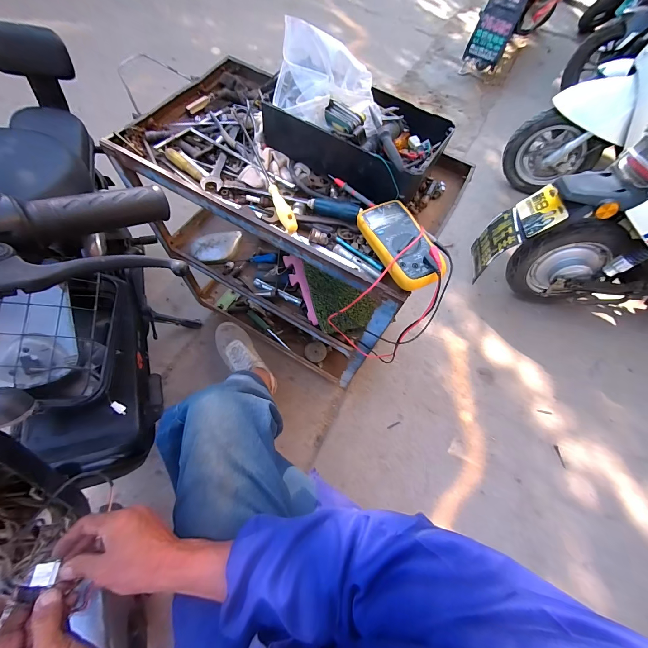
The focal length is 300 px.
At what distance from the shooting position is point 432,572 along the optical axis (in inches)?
10.99

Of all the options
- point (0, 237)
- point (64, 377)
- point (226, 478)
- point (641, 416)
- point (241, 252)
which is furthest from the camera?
point (641, 416)

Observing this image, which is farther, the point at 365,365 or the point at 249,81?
the point at 365,365

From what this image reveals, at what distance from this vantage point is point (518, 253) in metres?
1.116

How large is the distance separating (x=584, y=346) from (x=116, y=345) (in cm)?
160.4

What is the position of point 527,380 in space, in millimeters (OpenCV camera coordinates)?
(759, 212, 1119)

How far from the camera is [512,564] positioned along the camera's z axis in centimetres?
25.6

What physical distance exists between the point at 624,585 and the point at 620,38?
7.541ft

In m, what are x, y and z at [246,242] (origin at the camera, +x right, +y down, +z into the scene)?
(-0.236, -0.249, 0.916)

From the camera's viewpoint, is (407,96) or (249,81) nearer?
(249,81)

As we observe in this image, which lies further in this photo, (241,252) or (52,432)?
(241,252)

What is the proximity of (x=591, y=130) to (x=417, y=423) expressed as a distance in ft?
4.296

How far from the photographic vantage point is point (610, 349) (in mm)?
1194

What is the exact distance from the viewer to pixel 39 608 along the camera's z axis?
0.326 metres

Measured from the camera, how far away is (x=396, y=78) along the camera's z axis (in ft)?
6.126

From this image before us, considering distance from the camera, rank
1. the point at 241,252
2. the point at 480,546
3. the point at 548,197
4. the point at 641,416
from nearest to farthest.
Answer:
1. the point at 480,546
2. the point at 241,252
3. the point at 548,197
4. the point at 641,416

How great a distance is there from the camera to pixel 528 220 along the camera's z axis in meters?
1.009

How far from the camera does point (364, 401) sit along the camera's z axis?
3.595 ft

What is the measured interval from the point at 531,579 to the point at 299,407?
86.3 cm

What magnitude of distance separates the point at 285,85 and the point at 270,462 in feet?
2.247

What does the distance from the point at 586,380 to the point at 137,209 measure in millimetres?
1478

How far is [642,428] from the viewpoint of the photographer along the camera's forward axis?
3.512 ft

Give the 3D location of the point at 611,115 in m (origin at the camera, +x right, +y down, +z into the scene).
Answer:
(1.055, -0.767, 1.102)
